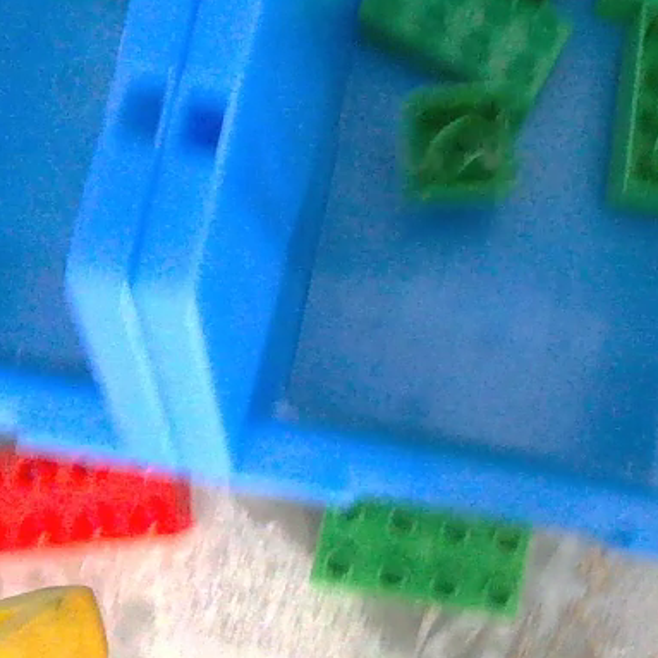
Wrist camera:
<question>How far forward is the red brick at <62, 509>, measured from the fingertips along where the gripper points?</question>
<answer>The approach-axis offset between the TCP and the red brick at <62, 509> is 9.1 centimeters.</answer>
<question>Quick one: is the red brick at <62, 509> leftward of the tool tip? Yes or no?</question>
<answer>Yes</answer>
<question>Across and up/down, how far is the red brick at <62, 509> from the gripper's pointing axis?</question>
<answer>Aligning the claw with the red brick at <62, 509> in the gripper frame takes 10.8 centimeters left and 5.2 centimeters down.</answer>
